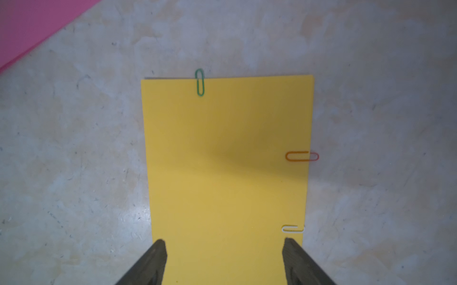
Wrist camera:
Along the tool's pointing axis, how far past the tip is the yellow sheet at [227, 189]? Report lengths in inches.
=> The yellow sheet at [227, 189] is 2.2 inches ahead.
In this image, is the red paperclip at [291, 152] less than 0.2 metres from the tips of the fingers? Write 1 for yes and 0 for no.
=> 1
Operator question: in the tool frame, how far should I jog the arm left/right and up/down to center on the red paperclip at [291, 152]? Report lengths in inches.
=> Move the gripper 2.2 inches to the right and 0.9 inches up.
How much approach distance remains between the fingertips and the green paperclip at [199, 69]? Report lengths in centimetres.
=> 8.8 centimetres in the pointing direction.
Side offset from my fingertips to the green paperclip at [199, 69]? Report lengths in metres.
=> 0.024 metres to the left.
